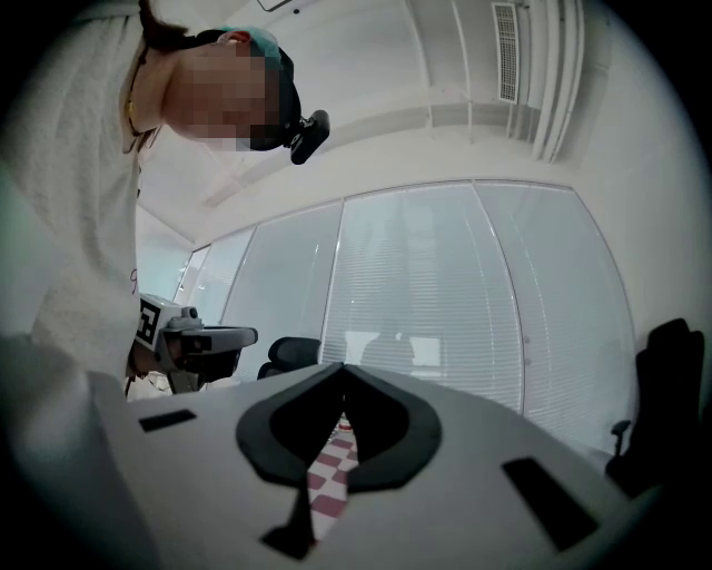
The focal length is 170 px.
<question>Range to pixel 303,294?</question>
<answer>Roughly 1.157 m.</answer>
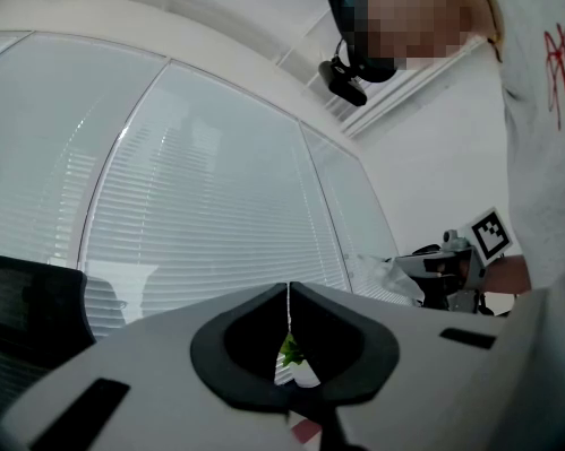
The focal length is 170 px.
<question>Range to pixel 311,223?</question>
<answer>Roughly 0.923 m.</answer>
